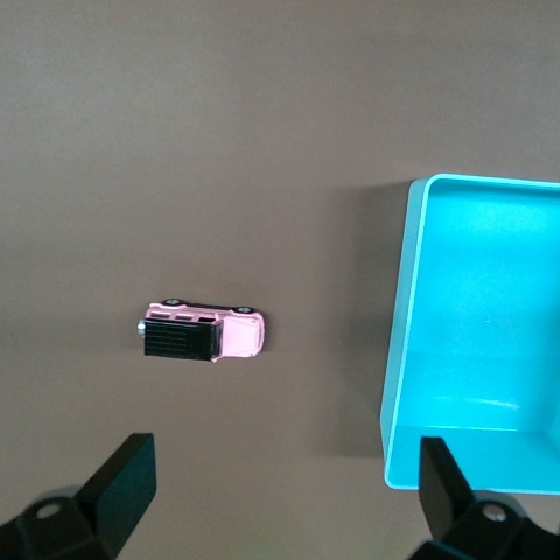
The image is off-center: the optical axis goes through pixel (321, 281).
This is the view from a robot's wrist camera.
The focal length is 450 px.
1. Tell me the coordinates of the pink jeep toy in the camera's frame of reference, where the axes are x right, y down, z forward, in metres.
(-0.143, 0.048, 0.456)
